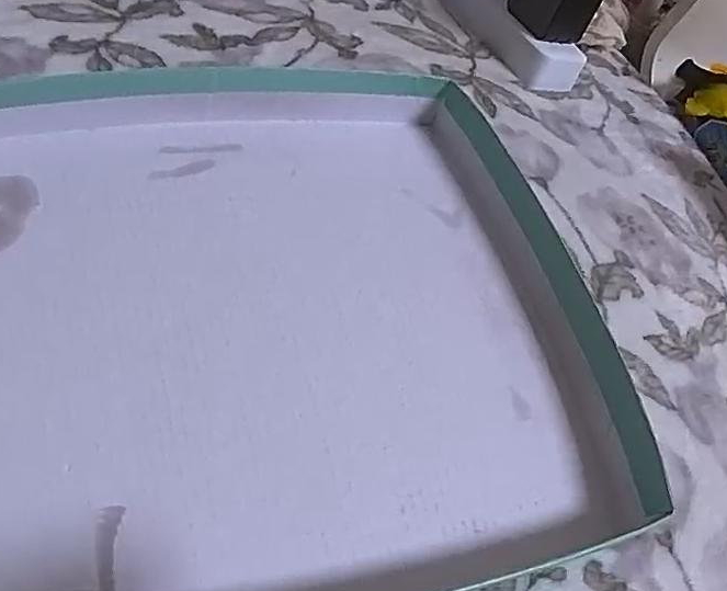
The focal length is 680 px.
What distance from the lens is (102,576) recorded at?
175 mm

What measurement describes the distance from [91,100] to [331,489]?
19.6 centimetres

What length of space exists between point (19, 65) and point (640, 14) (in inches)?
21.60

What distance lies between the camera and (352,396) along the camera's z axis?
0.24 meters

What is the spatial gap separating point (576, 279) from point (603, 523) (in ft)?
0.32

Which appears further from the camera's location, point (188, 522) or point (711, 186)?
point (711, 186)

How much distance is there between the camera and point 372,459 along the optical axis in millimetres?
227

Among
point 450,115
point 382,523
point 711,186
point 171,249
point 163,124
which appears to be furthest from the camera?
point 711,186

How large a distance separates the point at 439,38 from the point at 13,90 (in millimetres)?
280

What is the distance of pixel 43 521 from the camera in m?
0.18

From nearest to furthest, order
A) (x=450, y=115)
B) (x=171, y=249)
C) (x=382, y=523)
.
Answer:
(x=382, y=523), (x=171, y=249), (x=450, y=115)

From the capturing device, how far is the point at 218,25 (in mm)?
371

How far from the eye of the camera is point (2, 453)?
0.611ft

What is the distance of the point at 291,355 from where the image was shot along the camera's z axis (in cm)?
24.2

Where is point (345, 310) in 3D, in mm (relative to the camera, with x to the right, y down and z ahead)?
(-7, 6, 262)

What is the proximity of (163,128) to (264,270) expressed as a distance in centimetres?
9.2

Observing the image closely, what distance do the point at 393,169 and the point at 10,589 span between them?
0.25 m

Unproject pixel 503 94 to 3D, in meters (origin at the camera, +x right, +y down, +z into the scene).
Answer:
(0.093, -0.128, 0.413)

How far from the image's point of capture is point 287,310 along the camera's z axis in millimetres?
253

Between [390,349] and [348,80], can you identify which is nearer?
[390,349]

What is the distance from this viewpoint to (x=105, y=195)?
263 millimetres

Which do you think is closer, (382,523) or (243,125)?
(382,523)

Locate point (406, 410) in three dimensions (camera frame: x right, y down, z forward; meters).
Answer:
(0.016, 0.041, 0.243)
